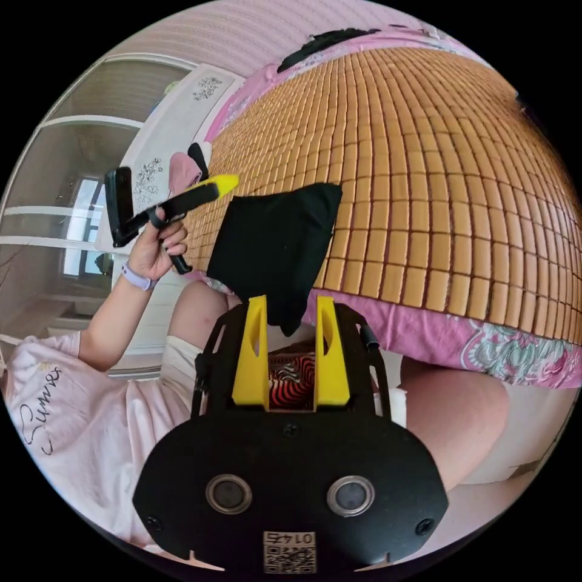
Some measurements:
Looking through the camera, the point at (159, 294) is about 123.2cm away.
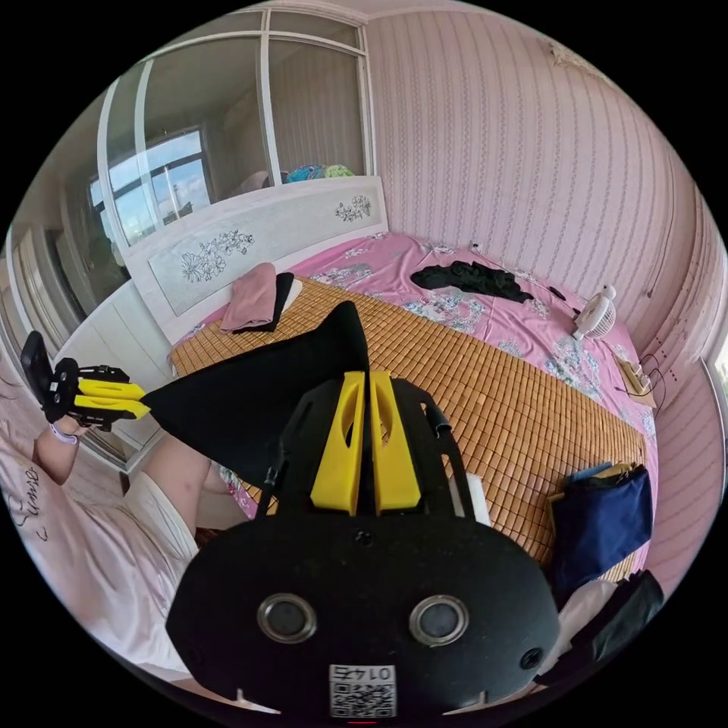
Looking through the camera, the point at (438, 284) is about 114.5cm away.
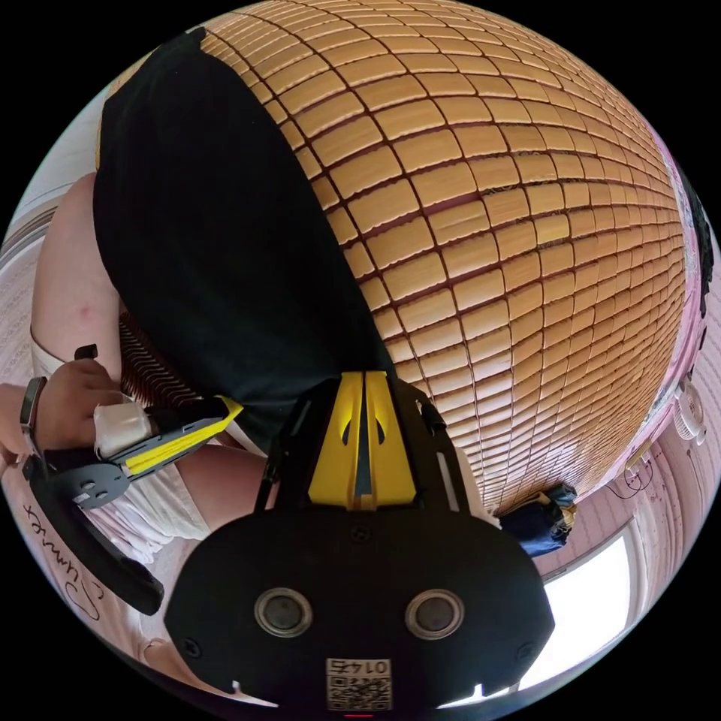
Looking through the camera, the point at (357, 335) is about 12.8cm away.
